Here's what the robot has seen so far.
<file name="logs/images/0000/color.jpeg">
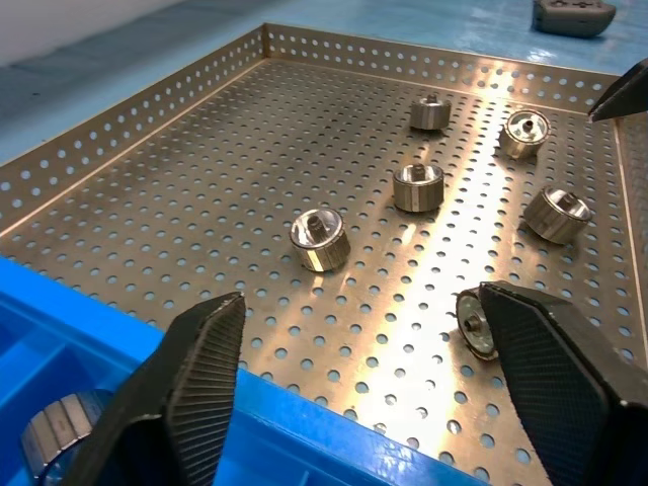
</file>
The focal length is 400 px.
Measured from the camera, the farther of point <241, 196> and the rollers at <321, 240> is point <241, 196>.
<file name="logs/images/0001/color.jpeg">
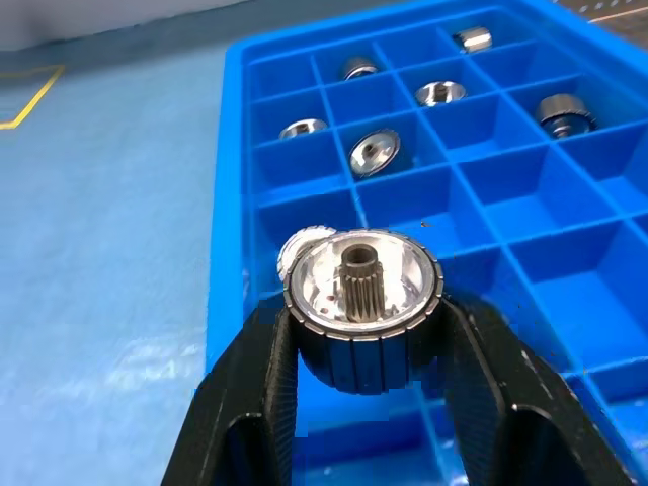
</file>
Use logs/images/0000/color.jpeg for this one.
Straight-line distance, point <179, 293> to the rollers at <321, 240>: 9 cm.
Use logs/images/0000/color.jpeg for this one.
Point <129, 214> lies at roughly 29 cm from the camera.
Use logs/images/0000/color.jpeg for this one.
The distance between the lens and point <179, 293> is 24 cm.
